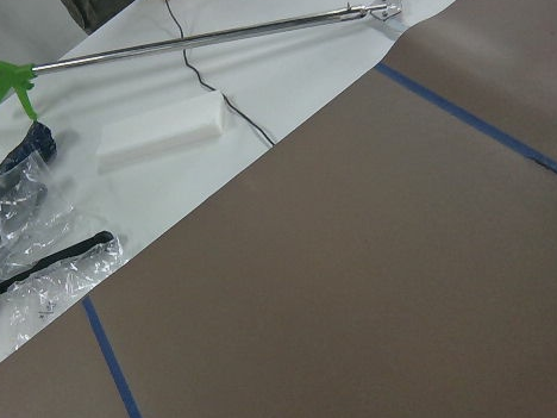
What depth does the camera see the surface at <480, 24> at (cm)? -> ~57 centimetres
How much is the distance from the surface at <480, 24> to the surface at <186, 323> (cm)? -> ~42 centimetres
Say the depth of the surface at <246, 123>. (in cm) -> ~78 centimetres
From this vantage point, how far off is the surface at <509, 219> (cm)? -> ~45 centimetres
